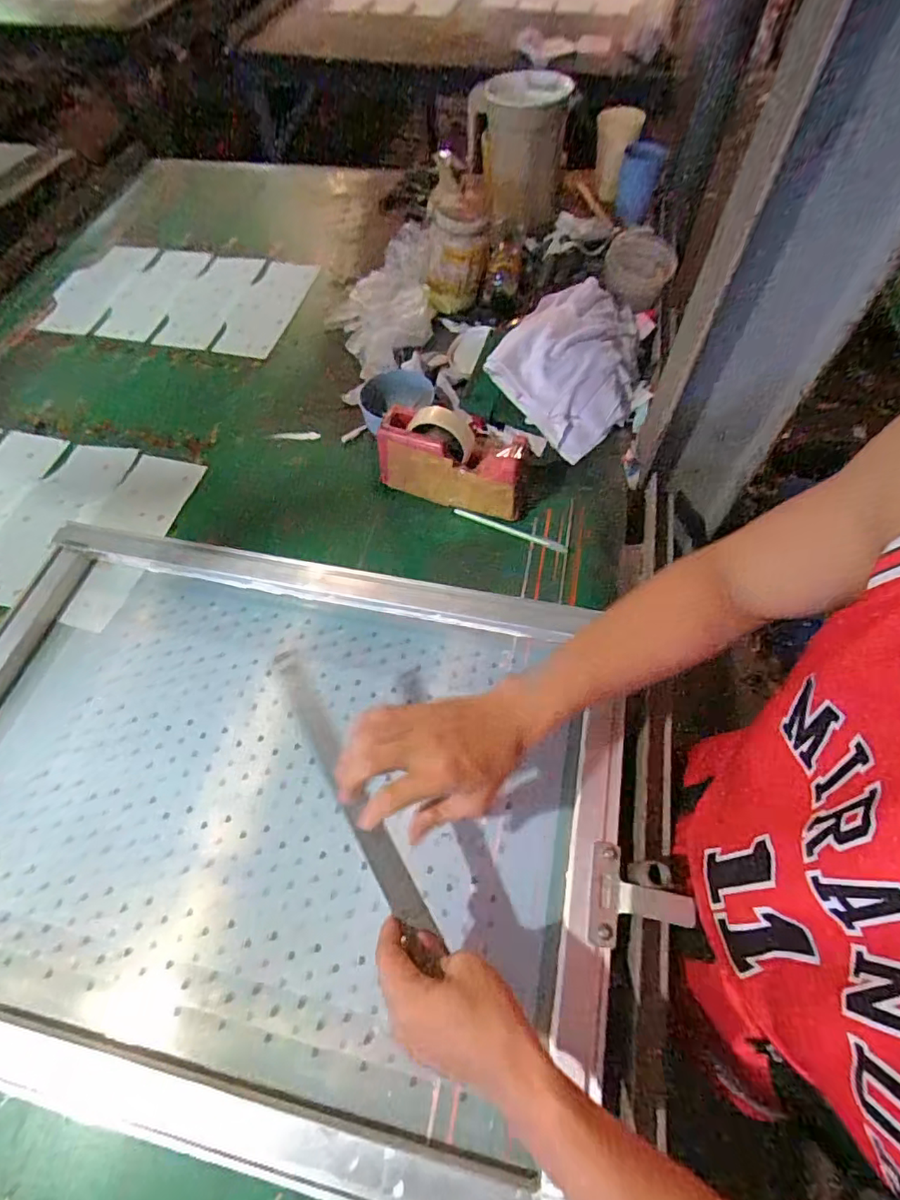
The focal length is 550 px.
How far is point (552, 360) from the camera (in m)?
0.80
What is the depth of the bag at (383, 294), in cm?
92.1
